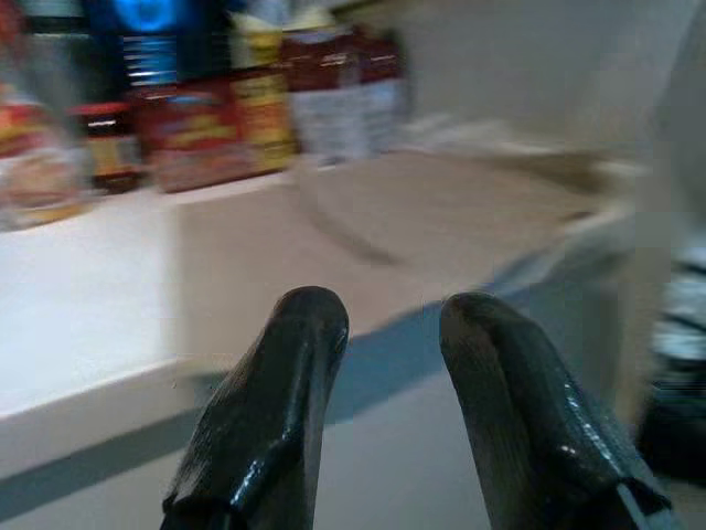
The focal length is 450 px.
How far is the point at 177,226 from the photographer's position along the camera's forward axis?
0.427m

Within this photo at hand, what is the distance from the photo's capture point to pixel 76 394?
0.717 feet

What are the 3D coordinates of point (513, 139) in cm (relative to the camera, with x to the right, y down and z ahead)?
(16.2, -13.0, 46.8)

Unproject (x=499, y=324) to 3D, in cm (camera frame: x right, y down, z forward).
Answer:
(2.4, 1.0, 7.7)

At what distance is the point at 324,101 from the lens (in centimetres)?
56.3

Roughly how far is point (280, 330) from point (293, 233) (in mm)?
303

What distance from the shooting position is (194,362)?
23.3 cm

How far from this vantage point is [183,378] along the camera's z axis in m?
0.234

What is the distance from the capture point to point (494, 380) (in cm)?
7.2

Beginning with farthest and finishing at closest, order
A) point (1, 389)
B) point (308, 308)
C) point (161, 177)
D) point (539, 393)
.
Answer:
1. point (161, 177)
2. point (1, 389)
3. point (308, 308)
4. point (539, 393)

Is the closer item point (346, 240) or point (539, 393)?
point (539, 393)

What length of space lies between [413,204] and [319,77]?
0.250 meters

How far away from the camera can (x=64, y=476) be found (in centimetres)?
22.8

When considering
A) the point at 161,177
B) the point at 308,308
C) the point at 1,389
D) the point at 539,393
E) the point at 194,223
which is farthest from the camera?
the point at 161,177

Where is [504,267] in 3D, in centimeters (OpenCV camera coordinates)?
(9.5, 0.2, 29.3)

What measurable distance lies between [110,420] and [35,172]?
1.157ft

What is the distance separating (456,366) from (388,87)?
56.1 centimetres

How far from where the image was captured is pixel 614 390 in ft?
1.588

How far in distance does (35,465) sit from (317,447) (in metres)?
0.220

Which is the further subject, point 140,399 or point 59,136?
point 59,136

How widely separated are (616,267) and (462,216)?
13.9cm

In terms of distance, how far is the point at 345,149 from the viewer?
0.593 m

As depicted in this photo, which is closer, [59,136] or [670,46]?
[670,46]
